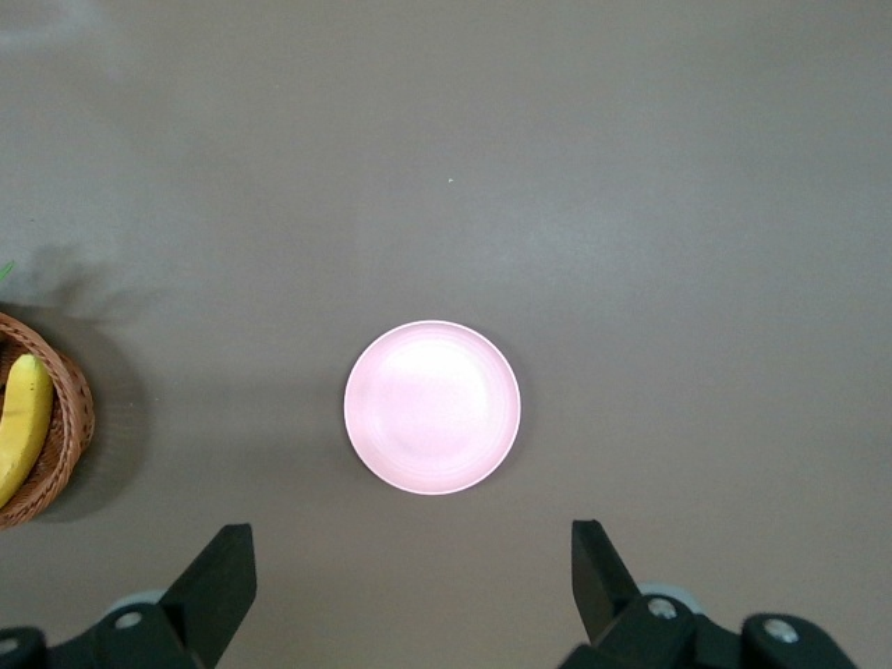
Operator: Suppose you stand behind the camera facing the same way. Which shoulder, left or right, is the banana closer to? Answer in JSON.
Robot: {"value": "left"}
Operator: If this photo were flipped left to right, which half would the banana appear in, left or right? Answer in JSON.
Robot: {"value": "right"}
